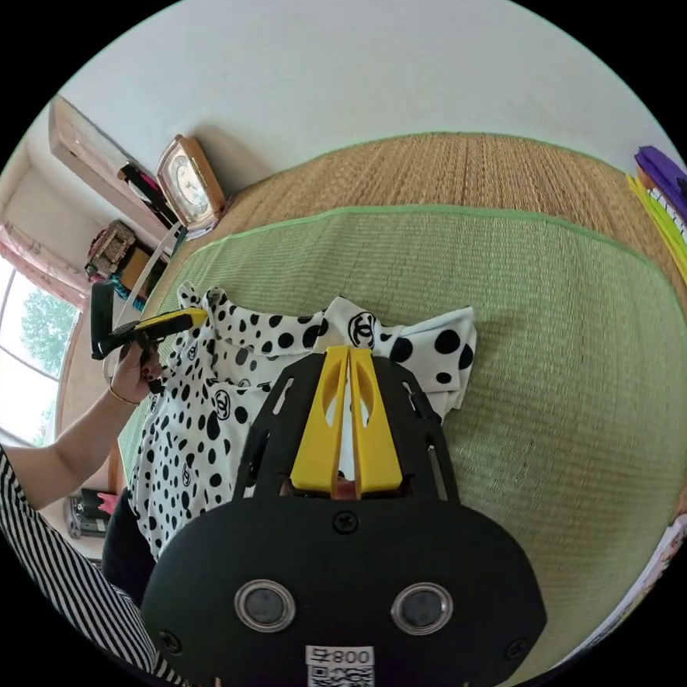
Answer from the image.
Query: Of the surface at (234, 425) and the surface at (247, 257), which lies nearer to the camera?
Result: surface at (234, 425)
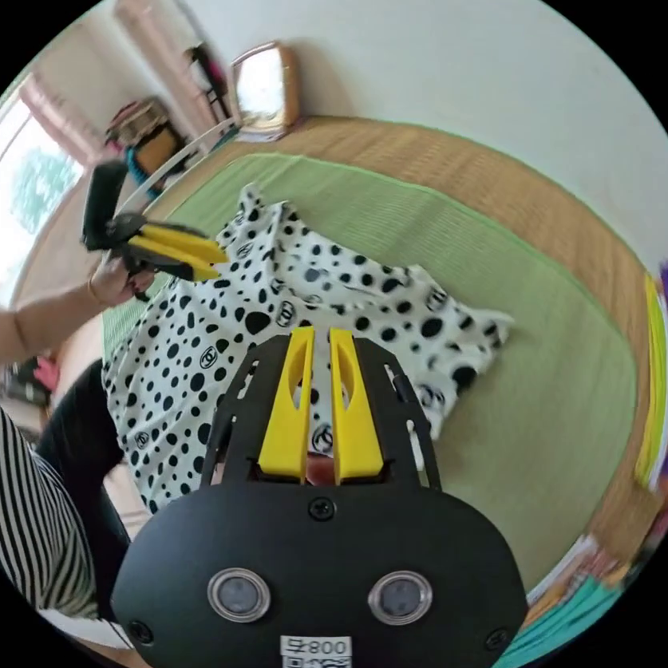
Query: Of the surface at (345, 462) and the surface at (449, 318), which lies nearer to the camera?
Result: surface at (345, 462)
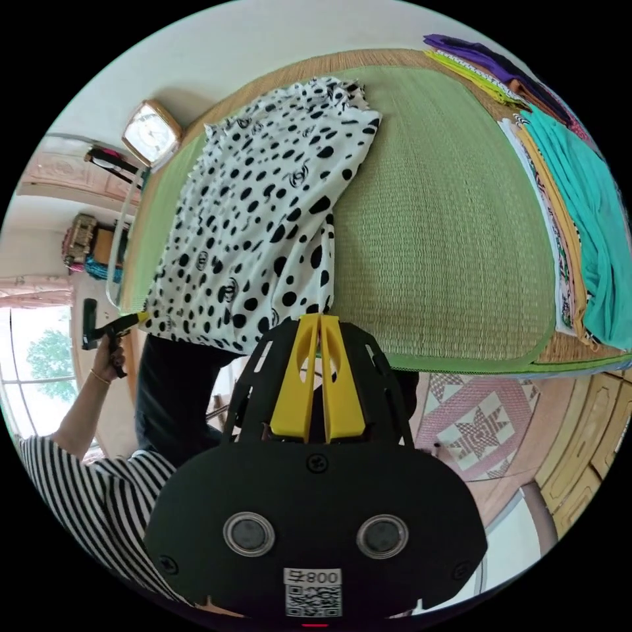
Query: Of the surface at (320, 259) and the surface at (276, 482), which lies nearer to the camera?
Result: surface at (276, 482)
